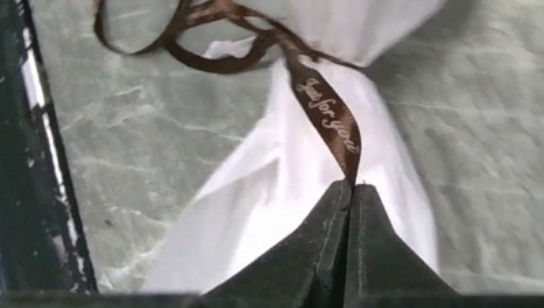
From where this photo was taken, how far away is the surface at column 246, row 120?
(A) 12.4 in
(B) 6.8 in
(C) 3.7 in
A
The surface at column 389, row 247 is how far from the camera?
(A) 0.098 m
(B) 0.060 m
A
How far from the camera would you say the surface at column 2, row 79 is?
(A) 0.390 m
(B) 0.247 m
A
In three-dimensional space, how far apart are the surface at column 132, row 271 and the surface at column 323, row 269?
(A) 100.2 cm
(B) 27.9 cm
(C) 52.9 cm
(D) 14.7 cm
B
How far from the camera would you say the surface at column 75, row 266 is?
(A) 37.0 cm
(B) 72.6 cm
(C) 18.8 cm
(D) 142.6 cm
A
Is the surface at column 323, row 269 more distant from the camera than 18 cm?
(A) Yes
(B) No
B
